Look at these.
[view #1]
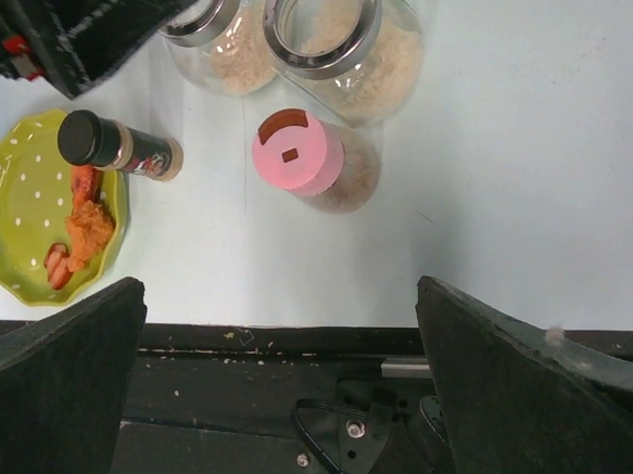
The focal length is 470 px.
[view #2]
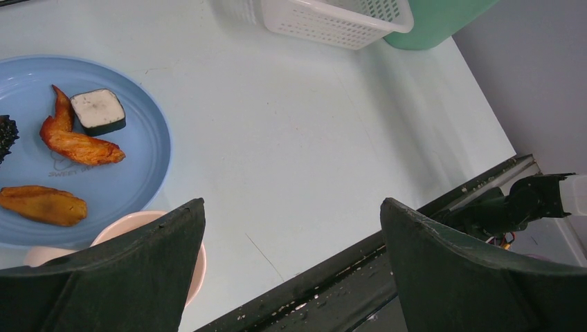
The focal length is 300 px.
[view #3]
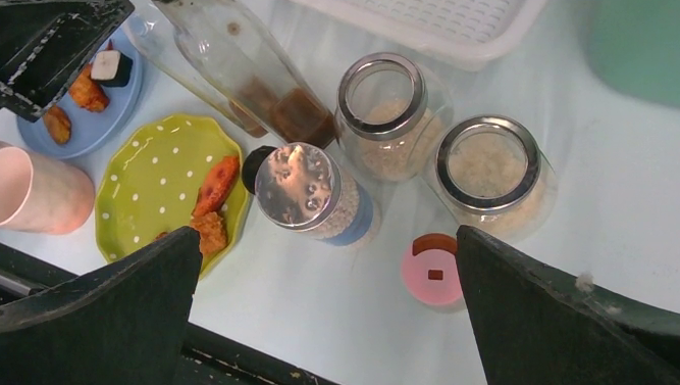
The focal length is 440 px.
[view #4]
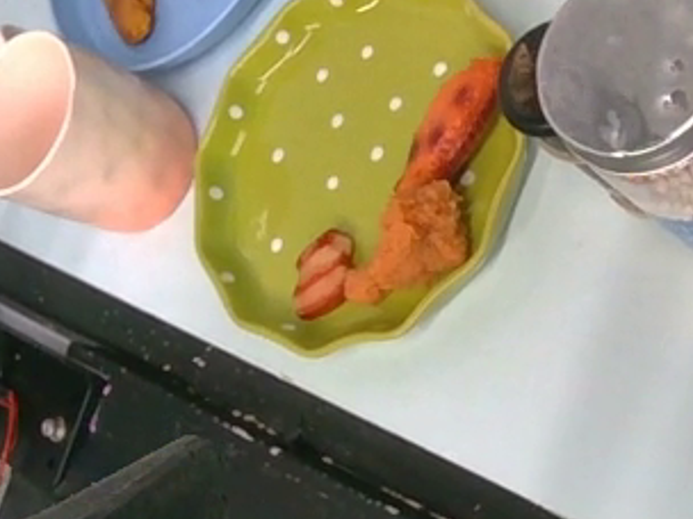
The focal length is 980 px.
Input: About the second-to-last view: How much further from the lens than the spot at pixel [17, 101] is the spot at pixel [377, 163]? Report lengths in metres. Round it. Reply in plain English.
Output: Along the optical axis, the spot at pixel [377, 163] is offset behind the spot at pixel [17, 101] by 0.14 m.
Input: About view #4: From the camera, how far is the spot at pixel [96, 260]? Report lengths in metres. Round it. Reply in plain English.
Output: The spot at pixel [96, 260] sits 0.62 m from the camera.
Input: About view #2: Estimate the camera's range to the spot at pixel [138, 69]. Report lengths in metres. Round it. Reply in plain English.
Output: The distance between the camera and the spot at pixel [138, 69] comes out to 0.37 m.
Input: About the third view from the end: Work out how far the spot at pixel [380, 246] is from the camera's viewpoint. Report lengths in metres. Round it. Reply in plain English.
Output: Along the camera's viewing axis, the spot at pixel [380, 246] is 0.45 m out.
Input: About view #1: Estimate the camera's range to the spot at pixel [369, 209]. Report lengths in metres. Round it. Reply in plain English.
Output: Seen from the camera, the spot at pixel [369, 209] lies at a depth of 0.36 m.
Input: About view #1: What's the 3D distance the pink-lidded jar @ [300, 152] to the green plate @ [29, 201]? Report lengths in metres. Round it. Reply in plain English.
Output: The actual distance between the pink-lidded jar @ [300, 152] and the green plate @ [29, 201] is close to 0.35 m.
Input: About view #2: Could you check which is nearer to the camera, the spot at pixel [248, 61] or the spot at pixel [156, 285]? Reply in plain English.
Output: Of the spot at pixel [156, 285] and the spot at pixel [248, 61], the one nearer the lens is the spot at pixel [156, 285].
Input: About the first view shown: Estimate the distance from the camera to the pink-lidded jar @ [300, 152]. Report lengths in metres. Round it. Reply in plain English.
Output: The pink-lidded jar @ [300, 152] appears at a camera distance of 0.27 m.
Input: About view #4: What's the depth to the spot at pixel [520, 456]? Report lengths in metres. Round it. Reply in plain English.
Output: As far as I can tell, the spot at pixel [520, 456] is 0.41 m from the camera.
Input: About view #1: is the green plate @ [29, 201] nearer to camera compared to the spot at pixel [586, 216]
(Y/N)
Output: N.
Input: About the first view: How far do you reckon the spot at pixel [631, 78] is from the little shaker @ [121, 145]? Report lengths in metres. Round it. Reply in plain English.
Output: The estimated distance from the little shaker @ [121, 145] to the spot at pixel [631, 78] is 0.35 m.
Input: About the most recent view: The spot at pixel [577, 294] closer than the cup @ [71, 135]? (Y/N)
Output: Y.
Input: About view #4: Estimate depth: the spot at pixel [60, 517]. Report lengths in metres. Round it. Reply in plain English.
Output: The camera sees the spot at pixel [60, 517] at a depth of 0.11 m.
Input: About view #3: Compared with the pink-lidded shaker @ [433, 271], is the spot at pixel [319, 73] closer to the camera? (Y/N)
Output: N.
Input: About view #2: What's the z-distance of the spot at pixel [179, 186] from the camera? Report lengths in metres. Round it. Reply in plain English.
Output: The estimated depth of the spot at pixel [179, 186] from the camera is 0.35 m.
